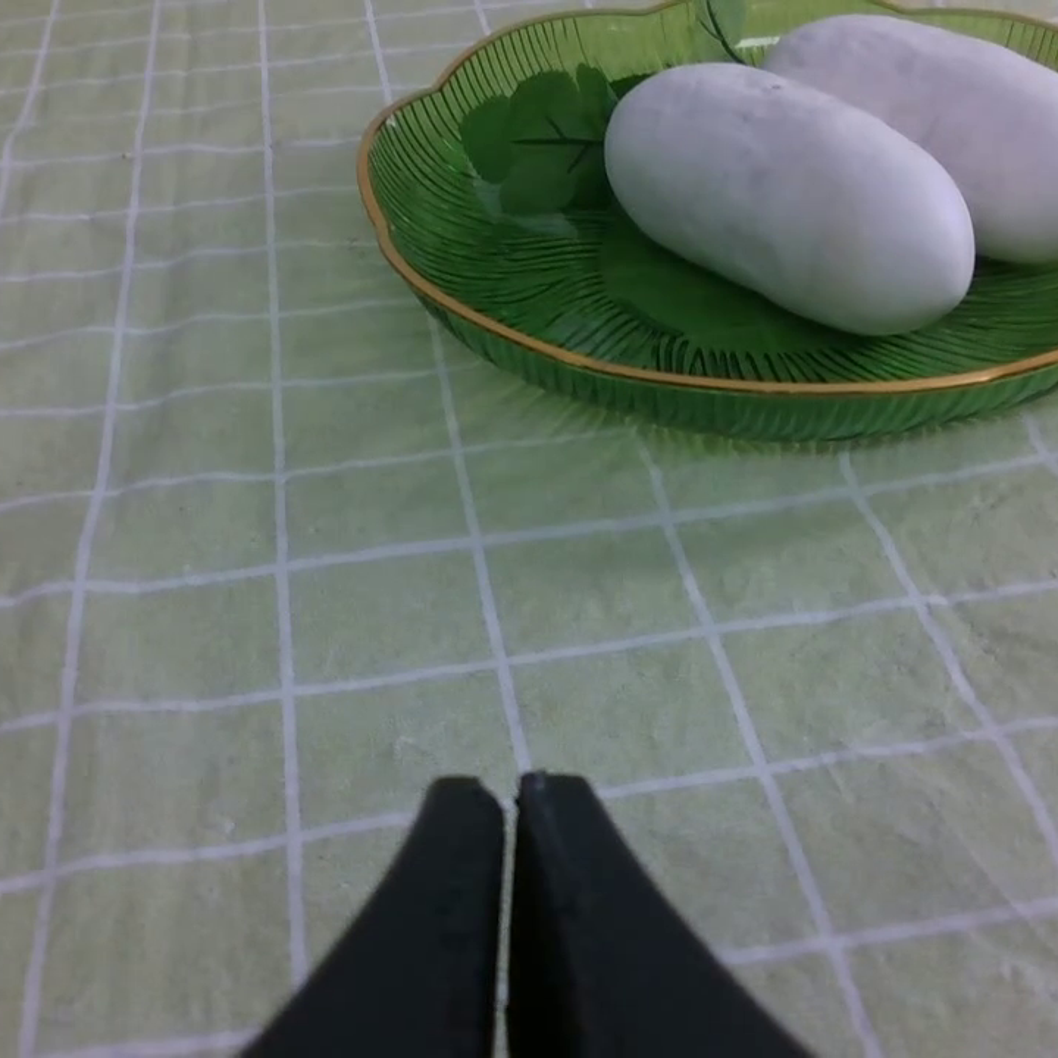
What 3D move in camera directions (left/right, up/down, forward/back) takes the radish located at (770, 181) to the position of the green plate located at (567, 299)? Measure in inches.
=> left: 2.1, then down: 0.9, then forward: 1.7
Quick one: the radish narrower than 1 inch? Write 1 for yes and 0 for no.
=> 0
